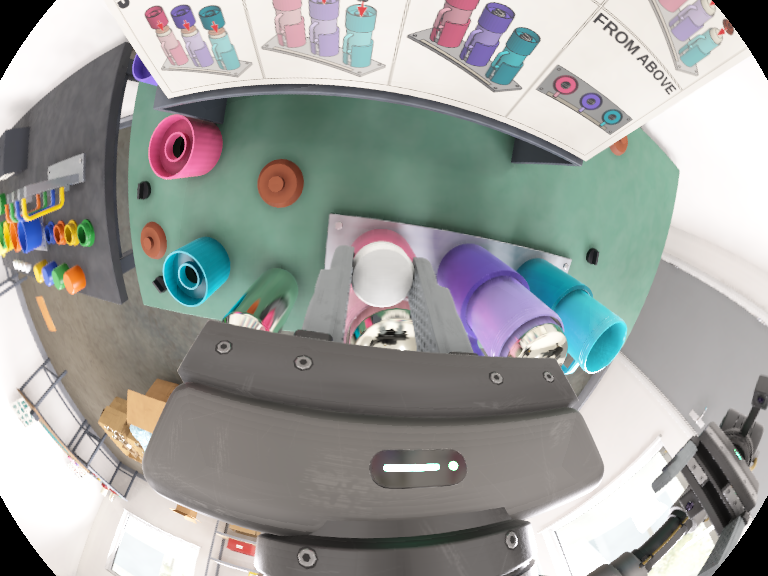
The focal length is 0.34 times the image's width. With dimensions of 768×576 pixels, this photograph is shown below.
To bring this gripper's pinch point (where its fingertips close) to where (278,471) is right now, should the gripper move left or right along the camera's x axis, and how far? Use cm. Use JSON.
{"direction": "left", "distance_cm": 1.7}

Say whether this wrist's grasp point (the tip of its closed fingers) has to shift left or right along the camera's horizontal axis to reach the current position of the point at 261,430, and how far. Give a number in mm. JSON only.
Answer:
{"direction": "left", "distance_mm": 21}

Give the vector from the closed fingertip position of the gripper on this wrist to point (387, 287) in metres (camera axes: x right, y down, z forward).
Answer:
(0.003, 0.012, -0.015)

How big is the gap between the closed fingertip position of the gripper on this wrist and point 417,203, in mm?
238

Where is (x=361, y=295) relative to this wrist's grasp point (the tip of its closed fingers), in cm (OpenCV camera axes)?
(-1.0, 1.7, -1.4)

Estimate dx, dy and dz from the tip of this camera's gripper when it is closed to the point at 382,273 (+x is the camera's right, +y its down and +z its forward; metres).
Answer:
(0.001, 0.005, -0.018)

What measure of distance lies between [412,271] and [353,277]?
0.031m

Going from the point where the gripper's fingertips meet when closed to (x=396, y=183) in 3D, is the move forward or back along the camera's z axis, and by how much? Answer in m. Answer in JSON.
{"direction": "forward", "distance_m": 0.193}

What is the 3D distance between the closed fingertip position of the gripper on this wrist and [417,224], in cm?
23.5

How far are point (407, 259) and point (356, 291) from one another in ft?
0.103

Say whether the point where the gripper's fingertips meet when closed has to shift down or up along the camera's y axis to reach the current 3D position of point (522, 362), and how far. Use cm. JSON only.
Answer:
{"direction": "down", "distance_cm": 3.6}

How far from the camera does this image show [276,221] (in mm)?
354

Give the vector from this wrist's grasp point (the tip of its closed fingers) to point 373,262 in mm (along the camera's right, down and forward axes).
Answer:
(-4, 0, -20)

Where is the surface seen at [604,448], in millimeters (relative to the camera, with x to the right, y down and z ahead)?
(1786, 1300, 1307)

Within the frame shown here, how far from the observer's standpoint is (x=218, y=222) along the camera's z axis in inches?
13.56

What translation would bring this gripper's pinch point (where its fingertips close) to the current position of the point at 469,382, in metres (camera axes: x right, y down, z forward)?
(0.024, 0.037, -0.090)

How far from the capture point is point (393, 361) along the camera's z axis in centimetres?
6.4

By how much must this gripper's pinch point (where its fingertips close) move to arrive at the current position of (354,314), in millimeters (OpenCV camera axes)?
(-20, 32, 36)

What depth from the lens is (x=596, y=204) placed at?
0.367 m

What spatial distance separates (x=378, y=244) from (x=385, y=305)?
0.107ft
